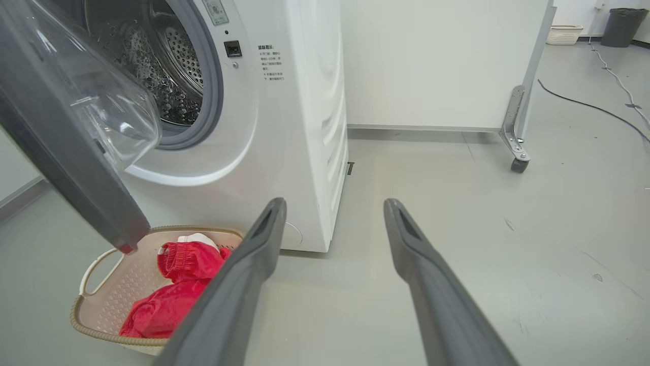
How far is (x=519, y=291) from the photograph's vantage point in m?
0.483

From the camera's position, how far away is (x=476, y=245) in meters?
0.580

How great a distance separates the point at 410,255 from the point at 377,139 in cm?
98.5

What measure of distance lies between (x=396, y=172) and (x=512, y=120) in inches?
17.16

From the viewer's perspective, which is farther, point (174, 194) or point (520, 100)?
point (520, 100)

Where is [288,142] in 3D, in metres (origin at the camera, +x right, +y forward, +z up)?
(-0.054, 0.395, 0.062)

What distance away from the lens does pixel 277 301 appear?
0.515 meters

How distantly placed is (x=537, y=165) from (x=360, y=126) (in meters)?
0.603

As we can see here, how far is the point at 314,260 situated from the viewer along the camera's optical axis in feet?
1.922

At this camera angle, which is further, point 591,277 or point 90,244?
point 90,244

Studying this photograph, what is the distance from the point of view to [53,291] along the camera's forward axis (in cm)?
59.3

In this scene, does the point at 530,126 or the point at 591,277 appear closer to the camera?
the point at 591,277

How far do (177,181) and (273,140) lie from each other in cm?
25.3

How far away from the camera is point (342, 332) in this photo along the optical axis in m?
0.454

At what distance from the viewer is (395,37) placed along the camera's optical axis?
0.761 meters

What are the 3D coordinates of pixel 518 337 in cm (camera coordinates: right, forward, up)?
(33.8, 41.8, -26.9)

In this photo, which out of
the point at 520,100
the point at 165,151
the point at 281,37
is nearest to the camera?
the point at 281,37

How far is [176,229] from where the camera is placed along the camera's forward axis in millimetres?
518

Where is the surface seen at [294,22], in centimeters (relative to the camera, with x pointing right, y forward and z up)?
(-3.5, 30.6, 19.6)

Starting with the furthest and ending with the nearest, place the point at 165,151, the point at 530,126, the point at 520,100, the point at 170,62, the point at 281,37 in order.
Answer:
the point at 530,126, the point at 520,100, the point at 170,62, the point at 165,151, the point at 281,37

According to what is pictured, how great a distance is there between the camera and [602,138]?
0.884 metres

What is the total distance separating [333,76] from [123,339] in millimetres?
579

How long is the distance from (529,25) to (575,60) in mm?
1590
